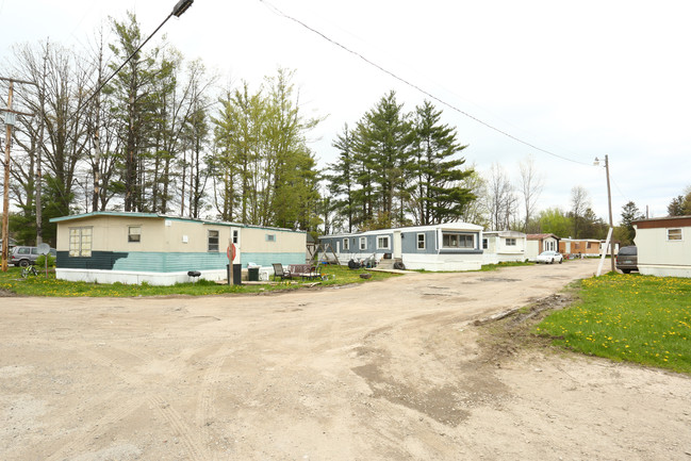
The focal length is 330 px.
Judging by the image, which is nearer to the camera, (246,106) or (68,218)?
(68,218)

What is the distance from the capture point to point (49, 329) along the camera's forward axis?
6648mm

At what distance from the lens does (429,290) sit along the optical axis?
1373cm

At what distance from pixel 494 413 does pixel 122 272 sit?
16.0m

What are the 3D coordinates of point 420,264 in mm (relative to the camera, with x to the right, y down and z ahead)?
(5528, 2527, 24188)

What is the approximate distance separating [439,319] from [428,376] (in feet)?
12.1

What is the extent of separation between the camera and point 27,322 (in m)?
7.25

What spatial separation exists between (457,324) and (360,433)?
16.9 ft

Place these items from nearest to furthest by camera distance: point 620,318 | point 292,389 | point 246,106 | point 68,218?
point 292,389 → point 620,318 → point 68,218 → point 246,106

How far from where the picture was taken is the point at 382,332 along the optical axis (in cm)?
679

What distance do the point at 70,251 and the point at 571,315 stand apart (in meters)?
20.6

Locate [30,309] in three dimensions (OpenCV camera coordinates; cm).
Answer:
(-846, 212, 876)

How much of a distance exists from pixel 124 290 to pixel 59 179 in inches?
728

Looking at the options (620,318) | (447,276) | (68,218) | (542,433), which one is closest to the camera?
(542,433)

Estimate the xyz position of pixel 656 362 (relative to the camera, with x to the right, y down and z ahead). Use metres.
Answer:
(4.66, 1.98, 4.88)

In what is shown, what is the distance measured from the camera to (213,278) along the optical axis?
52.9 ft

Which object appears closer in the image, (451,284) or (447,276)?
(451,284)

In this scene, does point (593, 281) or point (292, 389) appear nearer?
point (292, 389)

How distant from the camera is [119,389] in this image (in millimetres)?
3893

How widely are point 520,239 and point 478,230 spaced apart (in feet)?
44.2

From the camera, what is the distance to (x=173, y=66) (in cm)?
2294

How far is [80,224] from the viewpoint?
51.3 feet

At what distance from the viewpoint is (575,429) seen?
3113mm
